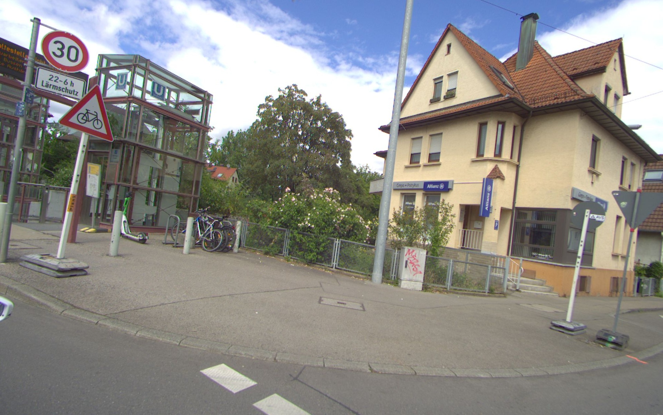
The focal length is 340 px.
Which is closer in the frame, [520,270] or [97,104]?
[97,104]

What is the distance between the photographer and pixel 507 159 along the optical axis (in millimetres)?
14847

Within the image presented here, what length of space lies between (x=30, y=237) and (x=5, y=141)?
41.0 feet

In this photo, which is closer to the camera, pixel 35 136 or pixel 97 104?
pixel 97 104

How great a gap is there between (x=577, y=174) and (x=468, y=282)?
6689 millimetres

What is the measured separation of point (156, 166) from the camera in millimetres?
10725

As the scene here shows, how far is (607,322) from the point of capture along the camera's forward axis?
9418 mm

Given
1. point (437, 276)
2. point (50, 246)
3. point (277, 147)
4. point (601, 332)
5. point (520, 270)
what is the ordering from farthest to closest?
point (277, 147) > point (520, 270) > point (437, 276) > point (601, 332) > point (50, 246)

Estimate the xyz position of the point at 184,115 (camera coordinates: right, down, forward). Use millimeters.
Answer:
(-4980, -3258, 11441)

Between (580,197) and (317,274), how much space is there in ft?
38.2

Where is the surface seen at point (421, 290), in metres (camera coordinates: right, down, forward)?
(2.40, 1.92, 9.25)

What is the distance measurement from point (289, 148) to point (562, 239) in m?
30.2

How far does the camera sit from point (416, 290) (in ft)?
30.3

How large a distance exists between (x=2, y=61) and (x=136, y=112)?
5836mm

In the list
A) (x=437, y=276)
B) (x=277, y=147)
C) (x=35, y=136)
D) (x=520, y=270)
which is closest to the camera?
(x=437, y=276)

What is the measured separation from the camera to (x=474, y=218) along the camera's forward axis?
666 inches

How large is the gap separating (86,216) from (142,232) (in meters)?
3.39

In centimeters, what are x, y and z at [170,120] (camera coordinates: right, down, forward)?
(-518, -294, 1088)

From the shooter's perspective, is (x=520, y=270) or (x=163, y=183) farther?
(x=520, y=270)

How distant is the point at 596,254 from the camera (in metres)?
15.6

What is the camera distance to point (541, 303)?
1149 centimetres

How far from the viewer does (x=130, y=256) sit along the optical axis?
22.7 feet

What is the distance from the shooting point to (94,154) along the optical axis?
10.4 metres
